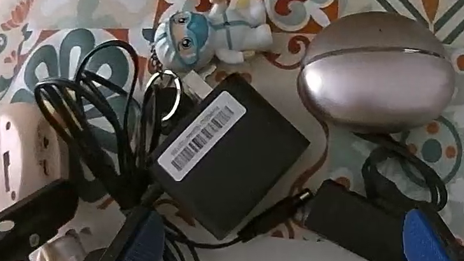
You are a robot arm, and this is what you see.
**Question:** Where would you grab the silver egg-shaped case at 377,79, its left or right side, to pull it out toward the nearest side edge of the image?
**Answer:** right

**Question:** In the camera's view, which way would the slim black block at 360,230 need to slide to line up with the black power adapter: left or right?
**Answer:** left

**Question:** In pixel coordinates, is x of the black power adapter minus x of the slim black block at 360,230 negative or positive?
**Answer:** negative

**Question:** If this photo were printed mirror-reversed across a two-page spread, which page would the silver egg-shaped case at 377,79 be on, left or right?
**Answer:** left

